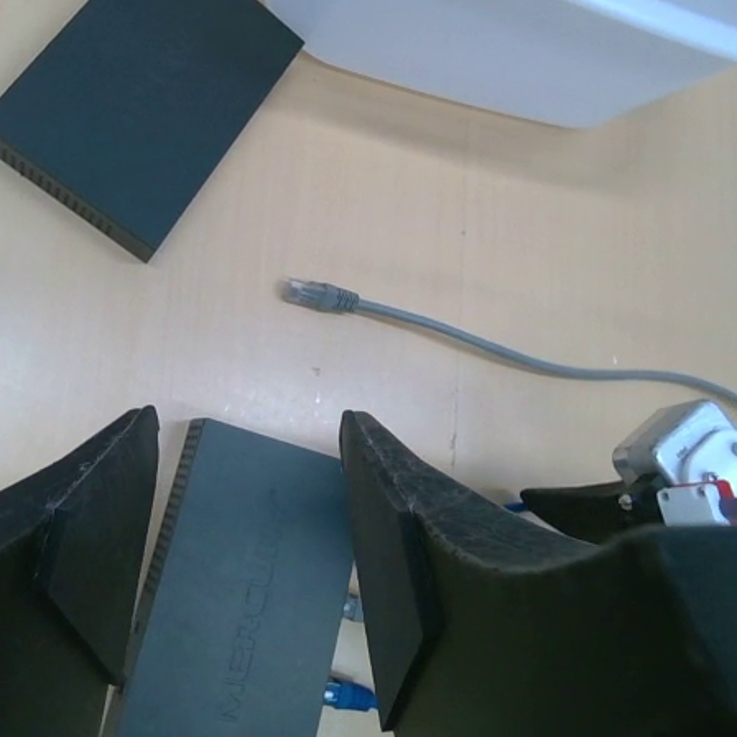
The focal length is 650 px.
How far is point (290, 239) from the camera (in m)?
0.37
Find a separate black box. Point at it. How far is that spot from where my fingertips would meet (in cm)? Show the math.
Where the fingertips would meet: pixel (249, 421), depth ≈ 14.9 cm
Separate black box: pixel (122, 119), depth ≈ 31.7 cm
Forward = object depth − fingertip depth = 31.7 − 14.9 = 16.8 cm
Right of the fingertips ≈ -6.9 cm
Down from the fingertips ≈ -13.1 cm
Total distance = √(forward² + right² + down²) = √(16.8² + (-6.9)² + (-13.1)²) = 22.4 cm
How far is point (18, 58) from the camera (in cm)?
32.7
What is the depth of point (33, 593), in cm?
7.4
